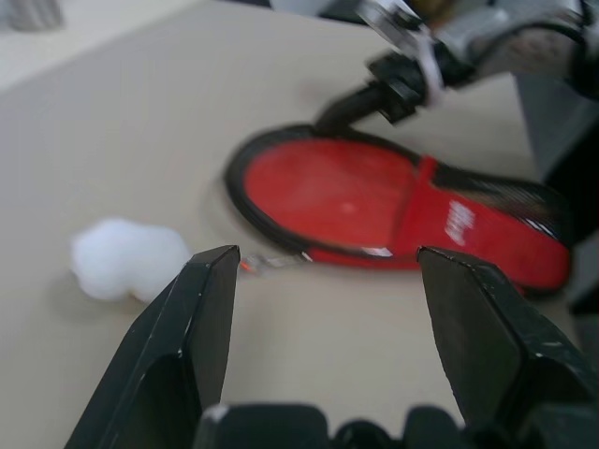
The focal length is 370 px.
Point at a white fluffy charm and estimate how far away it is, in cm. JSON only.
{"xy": [122, 257], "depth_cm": 20.0}
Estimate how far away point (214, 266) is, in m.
0.077
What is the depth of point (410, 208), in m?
0.275
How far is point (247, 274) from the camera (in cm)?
24.8
